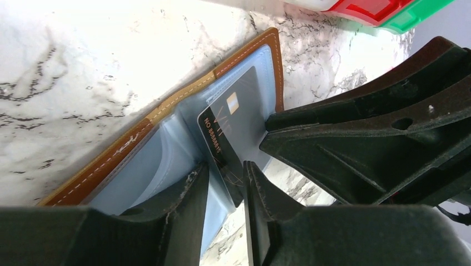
distance, fingertips to the dark grey VIP credit card located at x=231, y=121 ... 28 millimeters
